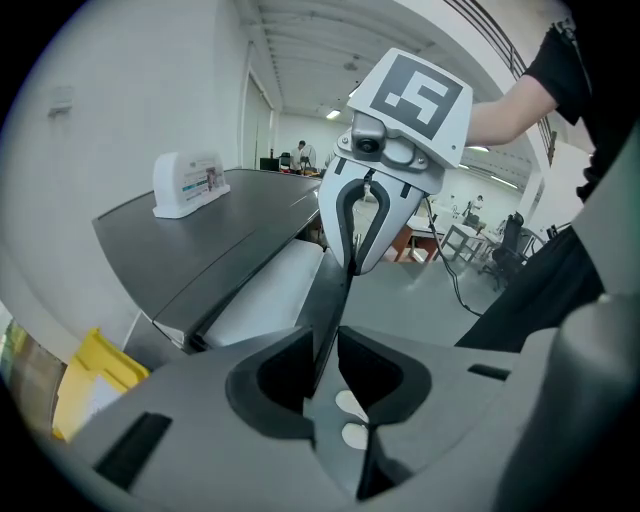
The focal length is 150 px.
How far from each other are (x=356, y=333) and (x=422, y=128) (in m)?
0.15

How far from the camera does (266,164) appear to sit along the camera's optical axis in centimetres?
271.6

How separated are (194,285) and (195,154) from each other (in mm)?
235

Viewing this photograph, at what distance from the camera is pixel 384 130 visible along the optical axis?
0.288 feet

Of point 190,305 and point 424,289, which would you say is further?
point 424,289

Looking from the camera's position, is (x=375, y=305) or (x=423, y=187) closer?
(x=423, y=187)

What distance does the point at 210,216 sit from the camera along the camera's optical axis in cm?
19.8

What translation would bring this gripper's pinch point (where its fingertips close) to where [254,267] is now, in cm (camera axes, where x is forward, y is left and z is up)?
(2.2, 7.1, 4.0)

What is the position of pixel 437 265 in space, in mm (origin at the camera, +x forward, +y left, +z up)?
(2019, -1806, -187)

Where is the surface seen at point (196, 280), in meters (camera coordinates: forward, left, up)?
(0.105, 0.107, -0.023)

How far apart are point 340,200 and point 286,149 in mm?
5619

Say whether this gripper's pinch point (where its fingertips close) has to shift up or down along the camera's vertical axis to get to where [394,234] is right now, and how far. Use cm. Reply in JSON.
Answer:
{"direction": "up", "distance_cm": 7.1}

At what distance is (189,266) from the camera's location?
0.376 feet

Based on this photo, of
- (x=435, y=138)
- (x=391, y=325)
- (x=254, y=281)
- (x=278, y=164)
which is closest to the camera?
(x=435, y=138)

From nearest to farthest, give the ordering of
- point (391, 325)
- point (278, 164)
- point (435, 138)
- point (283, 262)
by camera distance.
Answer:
point (435, 138)
point (283, 262)
point (391, 325)
point (278, 164)

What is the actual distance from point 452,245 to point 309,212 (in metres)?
3.23

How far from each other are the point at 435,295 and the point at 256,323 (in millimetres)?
2017

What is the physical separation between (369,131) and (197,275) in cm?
18.1

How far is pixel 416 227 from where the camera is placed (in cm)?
155.8

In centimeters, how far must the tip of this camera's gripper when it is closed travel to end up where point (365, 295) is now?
139.1

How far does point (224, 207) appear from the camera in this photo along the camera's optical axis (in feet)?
0.75

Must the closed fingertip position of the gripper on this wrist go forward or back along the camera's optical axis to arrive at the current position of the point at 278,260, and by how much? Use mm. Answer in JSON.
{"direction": "forward", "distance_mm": 75}

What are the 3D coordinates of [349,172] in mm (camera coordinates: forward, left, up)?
(127, -25, 75)

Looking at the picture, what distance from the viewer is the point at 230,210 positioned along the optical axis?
8.73 inches

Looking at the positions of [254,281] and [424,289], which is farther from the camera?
[424,289]

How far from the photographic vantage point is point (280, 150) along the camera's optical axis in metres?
4.42

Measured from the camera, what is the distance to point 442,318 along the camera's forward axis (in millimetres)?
1249
